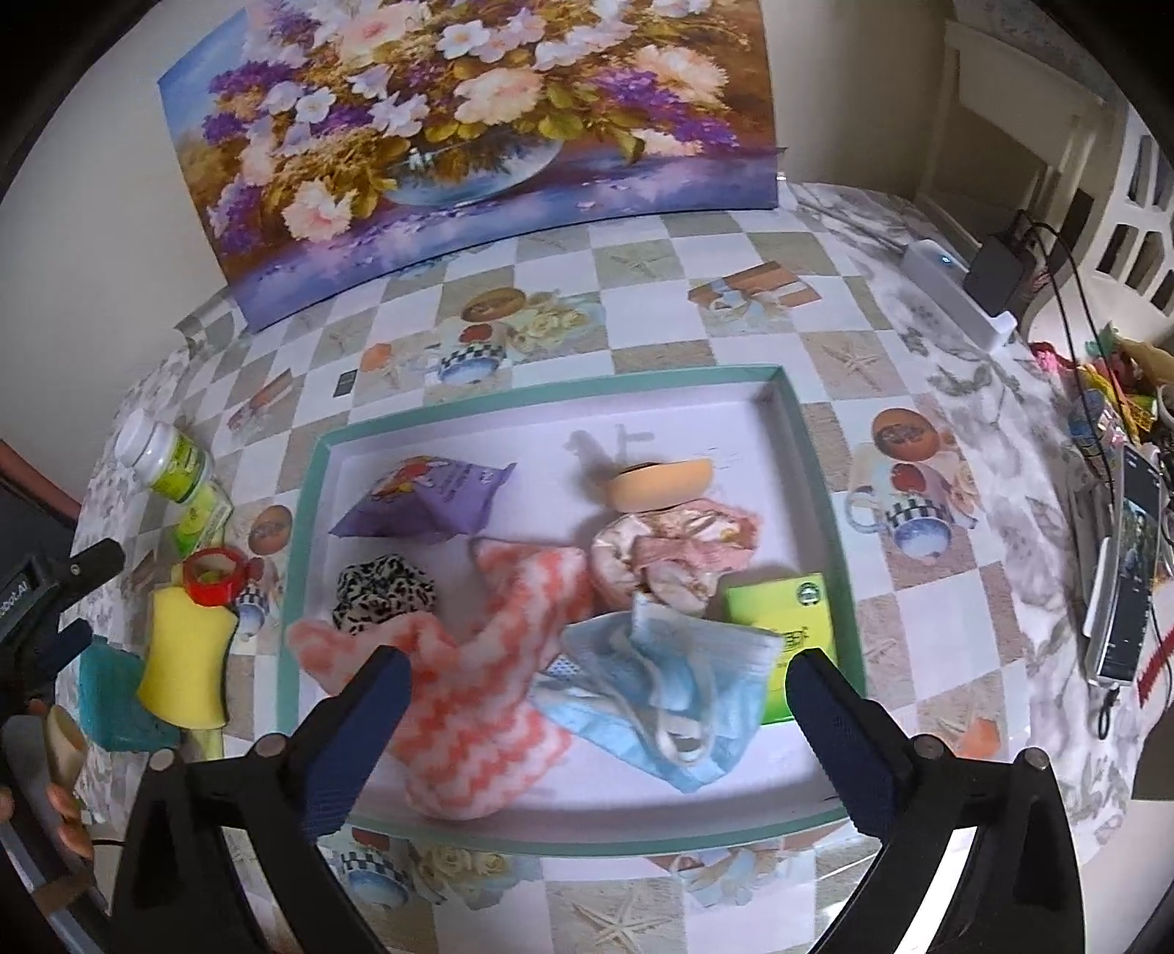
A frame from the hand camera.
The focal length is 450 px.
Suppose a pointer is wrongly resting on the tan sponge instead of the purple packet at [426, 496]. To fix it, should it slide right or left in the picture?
left
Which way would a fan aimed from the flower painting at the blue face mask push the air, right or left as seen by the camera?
right
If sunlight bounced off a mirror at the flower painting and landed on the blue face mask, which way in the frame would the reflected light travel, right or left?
right
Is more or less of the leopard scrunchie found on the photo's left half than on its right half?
more
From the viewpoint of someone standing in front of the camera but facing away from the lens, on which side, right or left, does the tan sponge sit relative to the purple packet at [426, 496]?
right
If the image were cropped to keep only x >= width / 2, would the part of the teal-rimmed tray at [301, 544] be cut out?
yes
